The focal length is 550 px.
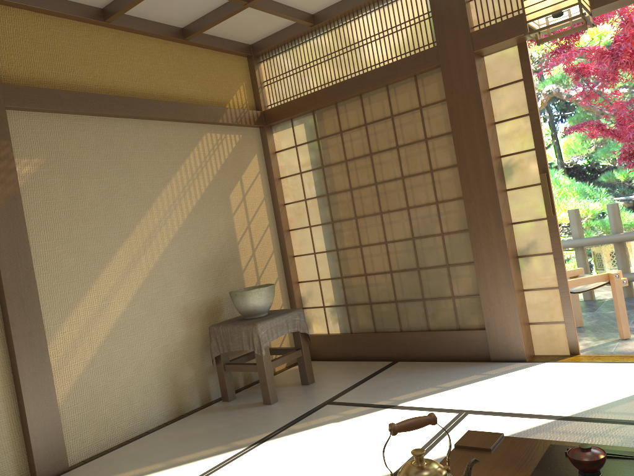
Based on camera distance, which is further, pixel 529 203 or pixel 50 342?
pixel 529 203

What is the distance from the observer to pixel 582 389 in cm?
316

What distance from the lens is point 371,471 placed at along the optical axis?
102 inches

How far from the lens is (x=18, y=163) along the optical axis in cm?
339

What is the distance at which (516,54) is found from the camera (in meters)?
3.91

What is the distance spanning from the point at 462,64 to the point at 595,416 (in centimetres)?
248

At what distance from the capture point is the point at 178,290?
4201 millimetres

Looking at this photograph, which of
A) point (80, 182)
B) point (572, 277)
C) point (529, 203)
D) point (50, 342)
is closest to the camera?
point (50, 342)

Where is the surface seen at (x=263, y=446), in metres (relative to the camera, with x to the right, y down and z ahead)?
(-0.31, 1.19, 3.13)

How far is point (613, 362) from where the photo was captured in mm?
3542

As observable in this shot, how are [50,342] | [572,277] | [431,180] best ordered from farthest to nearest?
1. [572,277]
2. [431,180]
3. [50,342]

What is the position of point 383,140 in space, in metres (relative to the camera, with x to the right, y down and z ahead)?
(0.55, -0.80, 4.50)

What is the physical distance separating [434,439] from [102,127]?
2980mm

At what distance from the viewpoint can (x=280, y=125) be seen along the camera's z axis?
5140 millimetres

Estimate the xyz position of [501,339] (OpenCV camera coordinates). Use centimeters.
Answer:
(134, 74, 399)

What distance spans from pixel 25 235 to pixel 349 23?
2.98 meters

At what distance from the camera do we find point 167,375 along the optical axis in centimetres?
403

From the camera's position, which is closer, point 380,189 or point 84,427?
point 84,427

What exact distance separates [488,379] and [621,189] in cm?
676

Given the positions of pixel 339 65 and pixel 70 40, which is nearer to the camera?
pixel 70 40

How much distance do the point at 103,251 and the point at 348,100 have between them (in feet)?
7.62

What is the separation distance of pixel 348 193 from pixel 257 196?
2.81ft

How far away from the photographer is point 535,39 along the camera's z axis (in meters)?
2.38
